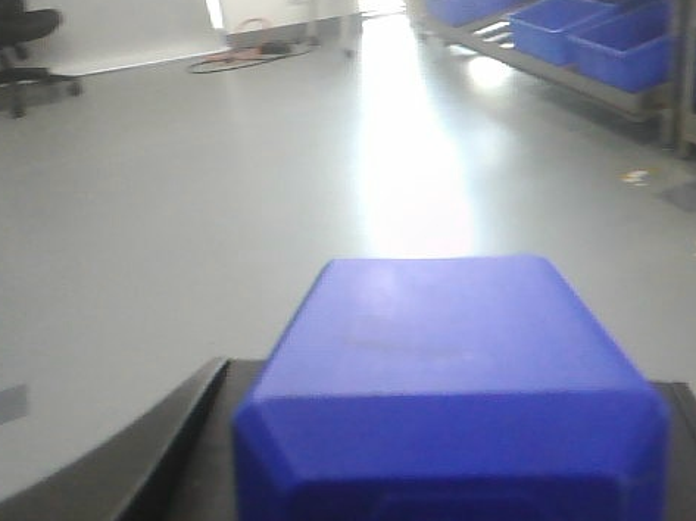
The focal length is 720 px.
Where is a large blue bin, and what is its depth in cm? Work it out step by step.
Position in the image: (452, 443)
Opposite edges: (236, 453), (664, 453)
Span in the image = 664 - 236 = 428 px
True span: about 4.3 cm
Depth = focal length * true span / span in the image = 720 * 4.3 / 428 = 7.2 cm
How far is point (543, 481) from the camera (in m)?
0.068
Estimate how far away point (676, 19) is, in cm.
239.8
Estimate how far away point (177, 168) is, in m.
2.888
